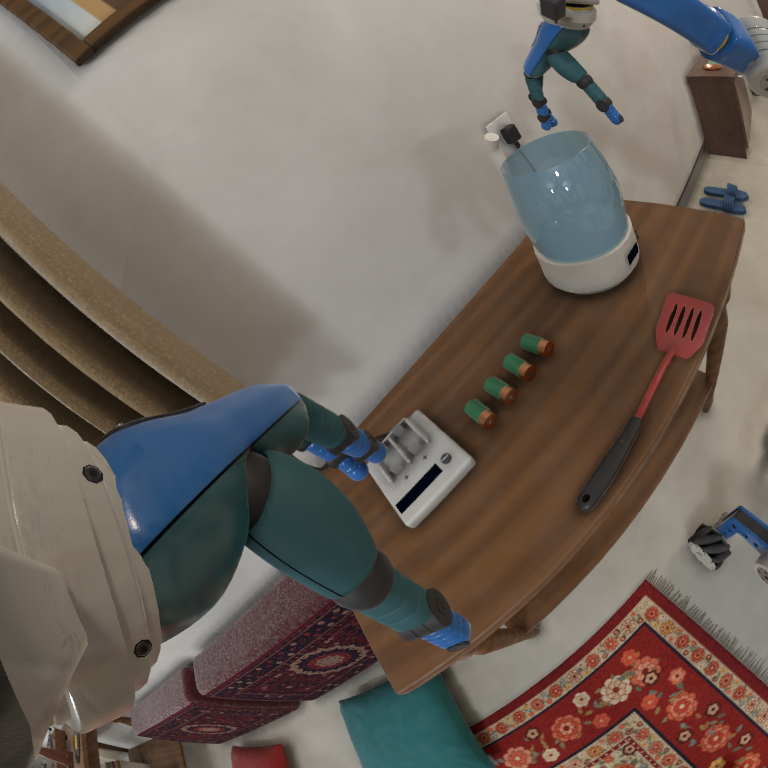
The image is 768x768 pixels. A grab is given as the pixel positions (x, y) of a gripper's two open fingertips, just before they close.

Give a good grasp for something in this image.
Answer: [[472, 428], [493, 405]]

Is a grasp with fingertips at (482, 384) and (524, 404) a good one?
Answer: Yes

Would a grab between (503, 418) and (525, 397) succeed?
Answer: No

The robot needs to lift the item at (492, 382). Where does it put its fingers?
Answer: [[492, 406], [511, 382]]

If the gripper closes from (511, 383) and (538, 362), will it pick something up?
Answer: Yes

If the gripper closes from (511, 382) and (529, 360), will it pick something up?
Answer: Yes

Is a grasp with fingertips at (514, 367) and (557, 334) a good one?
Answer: No

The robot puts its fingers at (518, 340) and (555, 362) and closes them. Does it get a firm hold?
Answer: Yes

